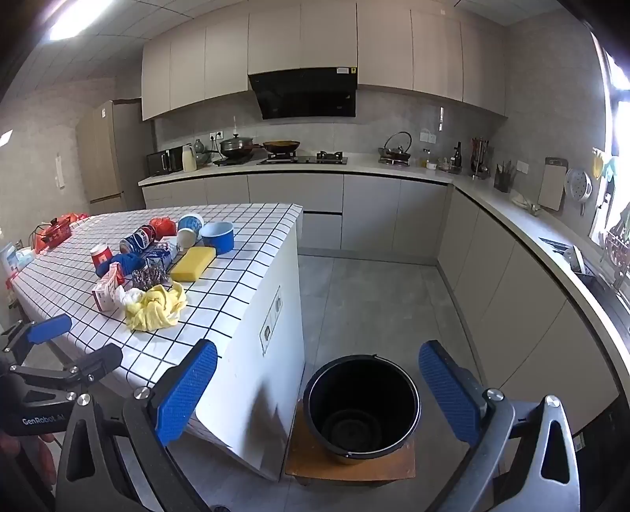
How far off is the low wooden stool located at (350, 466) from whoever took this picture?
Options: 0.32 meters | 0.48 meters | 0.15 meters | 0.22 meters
0.48 meters

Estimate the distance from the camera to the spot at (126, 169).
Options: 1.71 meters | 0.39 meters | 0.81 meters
1.71 meters

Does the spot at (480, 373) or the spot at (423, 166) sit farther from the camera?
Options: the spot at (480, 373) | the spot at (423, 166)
the spot at (423, 166)

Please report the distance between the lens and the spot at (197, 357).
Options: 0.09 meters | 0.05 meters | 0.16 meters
0.09 meters

